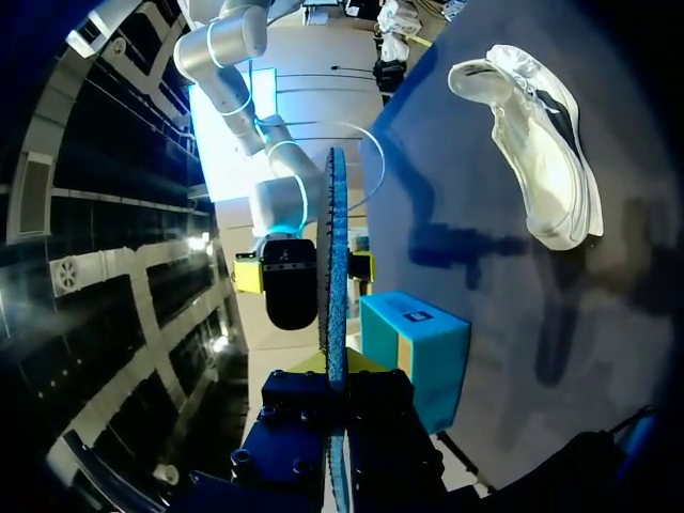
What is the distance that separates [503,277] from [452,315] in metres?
0.178

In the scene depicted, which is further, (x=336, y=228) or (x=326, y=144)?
(x=326, y=144)

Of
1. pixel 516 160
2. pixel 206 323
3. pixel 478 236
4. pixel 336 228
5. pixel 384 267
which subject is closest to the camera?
pixel 336 228

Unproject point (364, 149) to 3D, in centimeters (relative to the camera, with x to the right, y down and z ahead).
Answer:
(11.3, -50.6, 92.2)

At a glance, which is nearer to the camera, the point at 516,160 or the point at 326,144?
the point at 516,160

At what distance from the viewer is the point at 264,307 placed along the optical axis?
8.310 ft

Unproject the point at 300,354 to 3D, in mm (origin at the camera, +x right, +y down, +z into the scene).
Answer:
(-495, 1173, 2681)

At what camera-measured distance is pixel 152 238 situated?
331.3 cm

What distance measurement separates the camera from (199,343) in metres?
4.407

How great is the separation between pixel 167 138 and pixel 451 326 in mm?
5760

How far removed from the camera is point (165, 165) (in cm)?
346.0

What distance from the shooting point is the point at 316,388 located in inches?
2.85

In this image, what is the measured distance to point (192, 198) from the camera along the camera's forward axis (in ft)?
15.037

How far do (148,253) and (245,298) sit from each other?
2.757m

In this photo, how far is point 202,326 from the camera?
468.5cm

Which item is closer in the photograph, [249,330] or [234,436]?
[249,330]

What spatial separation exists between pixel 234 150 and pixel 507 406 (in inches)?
77.51

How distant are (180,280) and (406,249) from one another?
202.41 inches

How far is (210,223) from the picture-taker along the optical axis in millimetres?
5258

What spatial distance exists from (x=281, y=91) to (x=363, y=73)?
1190 mm

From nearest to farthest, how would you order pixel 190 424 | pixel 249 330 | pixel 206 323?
1. pixel 249 330
2. pixel 190 424
3. pixel 206 323

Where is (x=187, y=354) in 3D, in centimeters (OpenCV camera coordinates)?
(-340.6, 206.6, 391.2)

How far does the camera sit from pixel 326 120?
6.338ft
